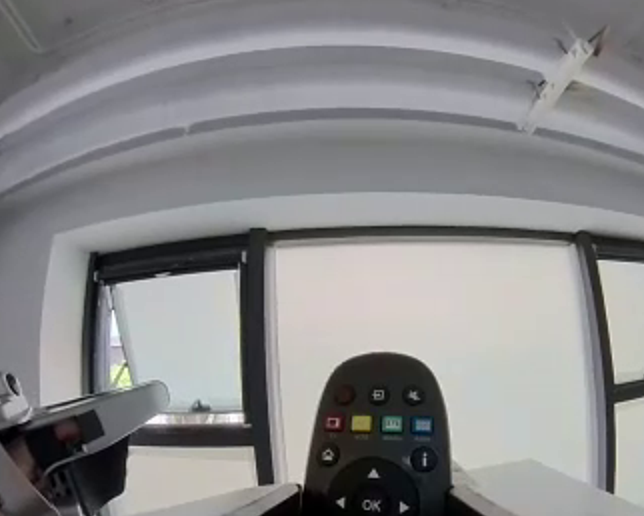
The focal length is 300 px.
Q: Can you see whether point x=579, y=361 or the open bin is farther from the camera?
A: Not in the image.
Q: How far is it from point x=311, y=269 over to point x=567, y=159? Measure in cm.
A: 131.7 centimeters.
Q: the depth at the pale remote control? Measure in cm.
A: Not visible.
